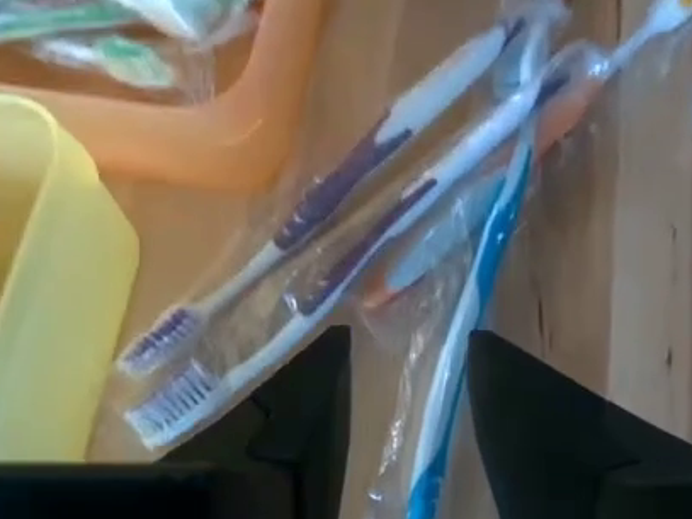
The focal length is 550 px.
Question: Quick one: depth of point x=310, y=480, in inches?
Answer: Looks like 2.5 inches.

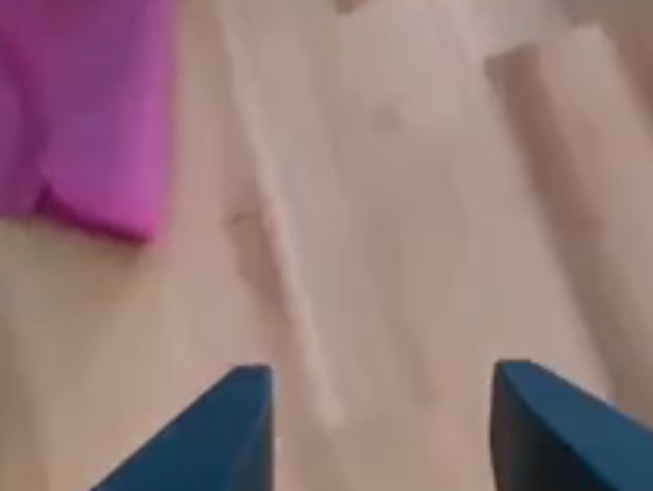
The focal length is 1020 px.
Question: Quick one: depth of point x=557, y=211, in inches?
Answer: Looks like 13.3 inches.

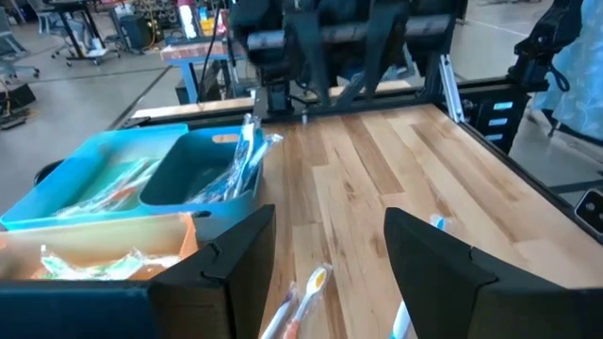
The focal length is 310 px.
Question: Quick one: depth of point x=303, y=32, in inches?
Answer: Looks like 9.7 inches.

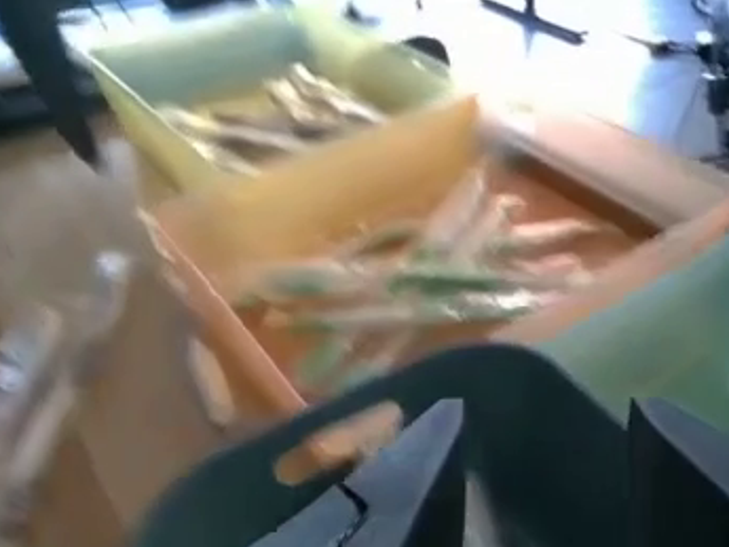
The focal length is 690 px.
Question: Quick one: depth of point x=708, y=140, in inches?
Answer: Looks like 85.5 inches.

